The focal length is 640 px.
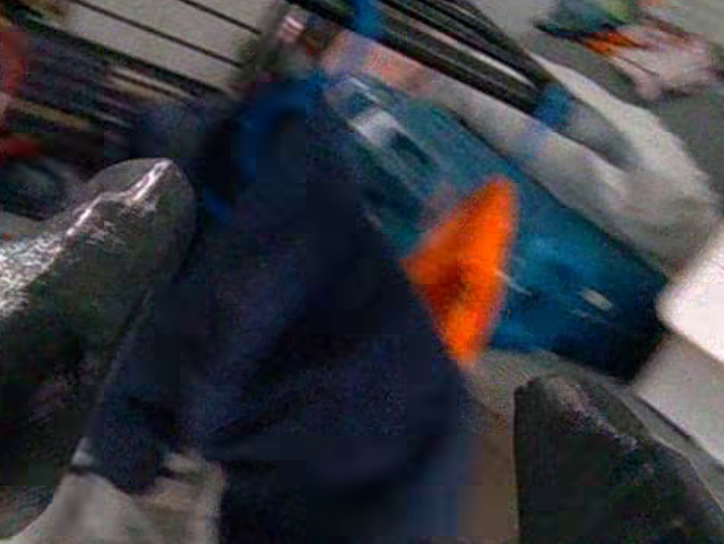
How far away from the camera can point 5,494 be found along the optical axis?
0.062m

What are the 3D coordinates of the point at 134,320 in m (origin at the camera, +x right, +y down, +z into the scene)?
(-0.026, 0.006, 0.071)

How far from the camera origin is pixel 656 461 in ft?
0.255

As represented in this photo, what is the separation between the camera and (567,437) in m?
0.090

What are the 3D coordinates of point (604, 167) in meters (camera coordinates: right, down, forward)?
(0.306, -0.131, 0.844)

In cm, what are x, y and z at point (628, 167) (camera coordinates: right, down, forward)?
(33.0, -12.9, 83.0)

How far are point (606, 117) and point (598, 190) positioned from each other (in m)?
0.102

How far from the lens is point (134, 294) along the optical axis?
2.78 inches

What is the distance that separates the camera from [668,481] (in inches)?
2.95

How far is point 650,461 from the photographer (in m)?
0.078

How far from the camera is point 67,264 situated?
0.065m

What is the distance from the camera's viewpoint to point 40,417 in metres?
0.060

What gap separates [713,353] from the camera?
0.697m
